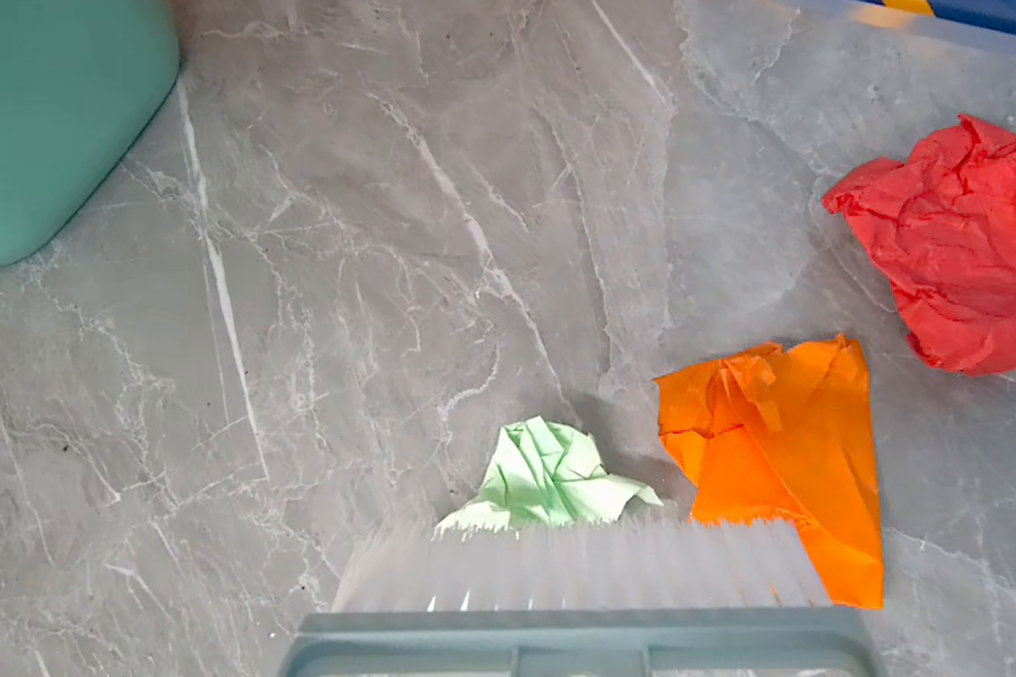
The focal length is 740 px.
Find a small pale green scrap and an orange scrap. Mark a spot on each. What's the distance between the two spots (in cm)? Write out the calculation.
Small pale green scrap: pixel (545, 484), depth ≈ 30.8 cm
Orange scrap: pixel (787, 446), depth ≈ 30.4 cm
Difference across the image ≈ 10.0 cm
Depth difference = 30.8 - 30.4 = 0.4 cm
Distance = sqrt(difference across the image^2 + depth difference^2) = sqrt(10.0^2 + 0.4^2) = 10.0 cm
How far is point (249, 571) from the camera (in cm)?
31.9
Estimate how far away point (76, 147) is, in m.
0.375
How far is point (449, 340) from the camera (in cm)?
35.0
